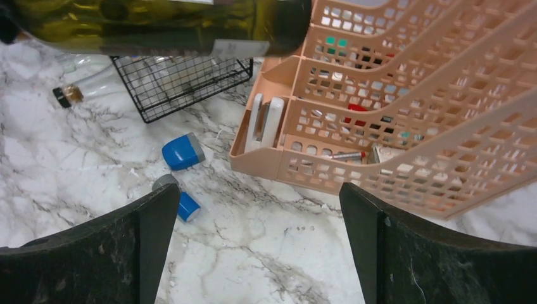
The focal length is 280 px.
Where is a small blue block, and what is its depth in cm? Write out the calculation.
Pixel: (183, 154)
Edge pixels: (165, 160), (200, 145)
Apparent size = √((200 - 165)² + (160 - 145)²) = 38 px
Physical size ≈ 5.2 cm
Distance from the camera = focal length · physical size / apparent size = 280 · 5.2 / 38 = 38.3 cm
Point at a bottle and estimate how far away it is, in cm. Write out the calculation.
Pixel: (222, 28)
Edge pixels: (22, 29), (307, 29)
Apparent size = 307 - 22 = 285 px
Physical size ≈ 20.5 cm
Distance from the camera = focal length · physical size / apparent size = 280 · 20.5 / 285 = 20.1 cm
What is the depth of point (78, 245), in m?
0.07
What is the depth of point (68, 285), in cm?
6.6
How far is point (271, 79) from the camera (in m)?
0.45
